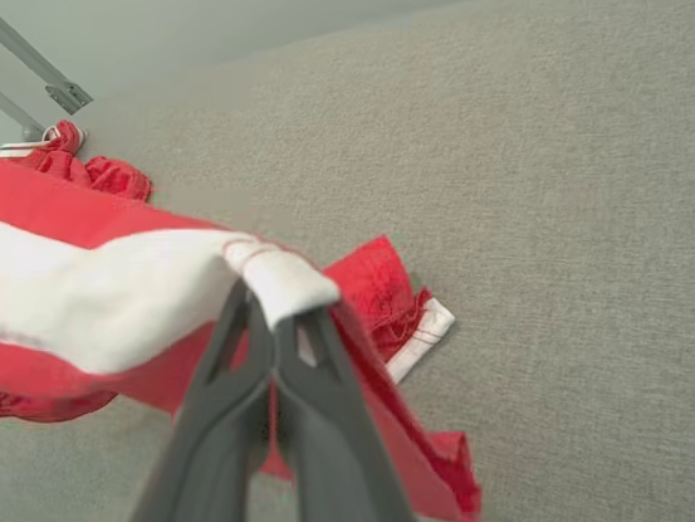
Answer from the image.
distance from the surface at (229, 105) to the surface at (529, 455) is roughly 37.8 centimeters
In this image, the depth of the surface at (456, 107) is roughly 39.6 centimeters.
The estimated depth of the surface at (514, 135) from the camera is 36.1 centimeters.
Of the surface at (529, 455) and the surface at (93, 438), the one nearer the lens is the surface at (529, 455).
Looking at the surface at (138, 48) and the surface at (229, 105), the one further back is the surface at (138, 48).
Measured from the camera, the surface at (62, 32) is 96.7 centimeters away.
